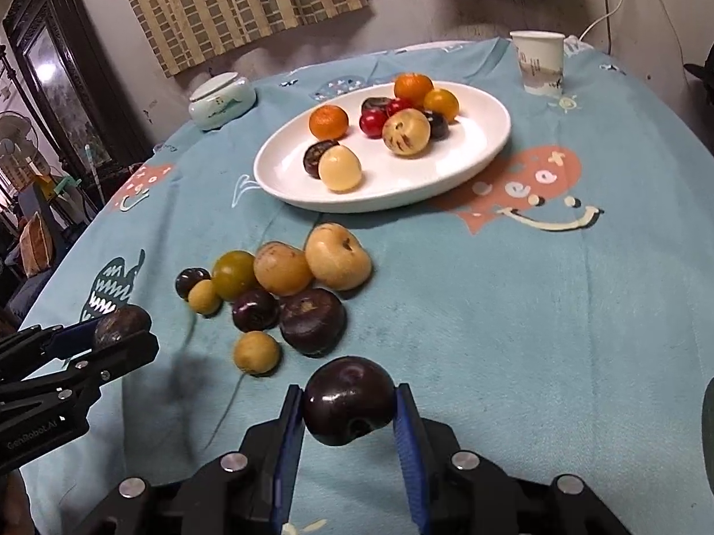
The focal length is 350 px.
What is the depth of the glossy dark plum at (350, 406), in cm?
11.7
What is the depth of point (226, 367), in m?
0.225
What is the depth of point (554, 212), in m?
0.219
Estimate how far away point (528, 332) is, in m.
0.176
